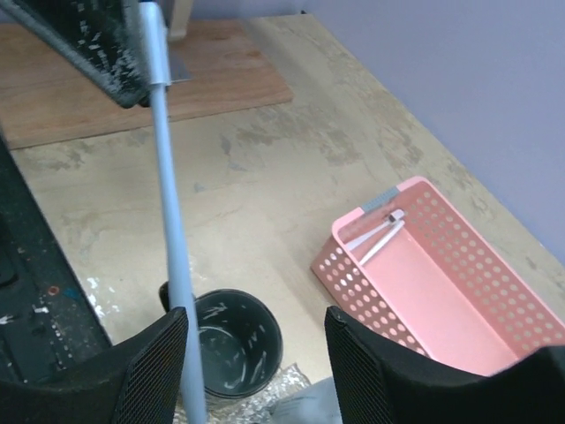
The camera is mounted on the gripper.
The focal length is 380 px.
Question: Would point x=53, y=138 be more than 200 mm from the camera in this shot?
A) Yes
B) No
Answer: A

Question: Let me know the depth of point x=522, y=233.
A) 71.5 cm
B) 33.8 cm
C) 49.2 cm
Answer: A

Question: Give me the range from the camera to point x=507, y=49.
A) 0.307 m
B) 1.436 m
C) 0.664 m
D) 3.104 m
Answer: C

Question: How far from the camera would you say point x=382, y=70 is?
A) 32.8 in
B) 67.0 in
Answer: A

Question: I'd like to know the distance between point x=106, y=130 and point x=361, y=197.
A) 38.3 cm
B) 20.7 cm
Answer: A

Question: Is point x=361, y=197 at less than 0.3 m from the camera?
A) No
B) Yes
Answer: A

